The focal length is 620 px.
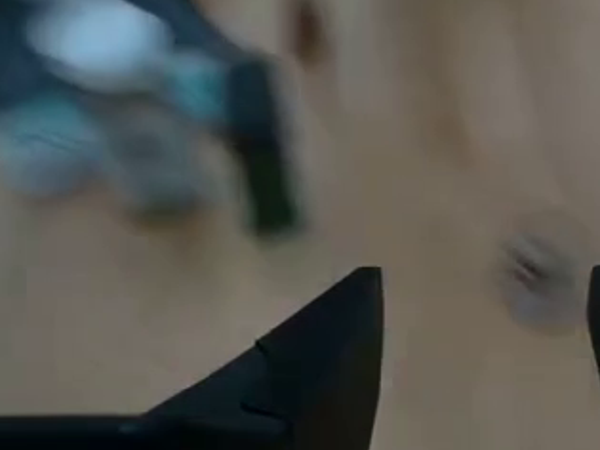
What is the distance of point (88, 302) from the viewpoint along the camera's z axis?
1.096ft

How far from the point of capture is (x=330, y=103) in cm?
39.9

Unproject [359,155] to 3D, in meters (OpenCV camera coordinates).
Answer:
(0.036, -0.042, 0.373)

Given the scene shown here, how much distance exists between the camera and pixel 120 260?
34.6cm

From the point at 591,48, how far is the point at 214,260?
302 millimetres

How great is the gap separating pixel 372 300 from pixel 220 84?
0.219 meters

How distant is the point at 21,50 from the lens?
1.412 feet

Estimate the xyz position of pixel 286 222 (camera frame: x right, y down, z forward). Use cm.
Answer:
(-0.6, -0.2, 33.3)

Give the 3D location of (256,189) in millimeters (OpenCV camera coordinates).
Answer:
(-19, -17, 305)

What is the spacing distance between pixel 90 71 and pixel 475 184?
208 millimetres

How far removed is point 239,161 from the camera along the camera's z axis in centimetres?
28.8

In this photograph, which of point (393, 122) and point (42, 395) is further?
point (393, 122)

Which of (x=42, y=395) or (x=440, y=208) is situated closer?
(x=42, y=395)

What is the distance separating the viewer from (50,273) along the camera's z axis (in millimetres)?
346

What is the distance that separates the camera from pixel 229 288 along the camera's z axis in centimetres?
33.0

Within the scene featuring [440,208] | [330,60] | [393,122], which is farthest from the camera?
[330,60]

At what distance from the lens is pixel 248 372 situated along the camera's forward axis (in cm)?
7.1

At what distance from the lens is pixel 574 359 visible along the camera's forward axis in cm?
28.7

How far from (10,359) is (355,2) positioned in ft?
1.038

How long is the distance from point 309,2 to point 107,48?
220mm

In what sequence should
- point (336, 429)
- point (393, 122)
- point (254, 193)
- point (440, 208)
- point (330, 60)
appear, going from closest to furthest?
1. point (336, 429)
2. point (254, 193)
3. point (440, 208)
4. point (393, 122)
5. point (330, 60)

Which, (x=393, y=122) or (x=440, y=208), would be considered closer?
(x=440, y=208)
